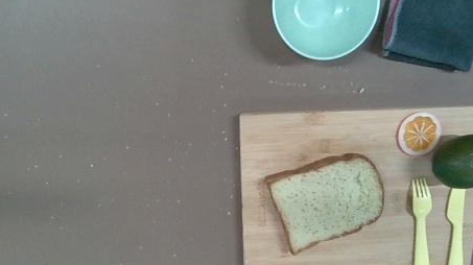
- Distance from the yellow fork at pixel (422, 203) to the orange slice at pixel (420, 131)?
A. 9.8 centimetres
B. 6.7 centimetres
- A. 9.8 centimetres
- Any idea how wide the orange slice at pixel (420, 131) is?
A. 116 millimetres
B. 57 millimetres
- B. 57 millimetres
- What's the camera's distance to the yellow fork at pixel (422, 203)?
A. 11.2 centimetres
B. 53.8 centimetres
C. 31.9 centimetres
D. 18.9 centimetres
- B. 53.8 centimetres
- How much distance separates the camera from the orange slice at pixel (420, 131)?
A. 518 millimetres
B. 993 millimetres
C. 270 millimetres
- A. 518 millimetres
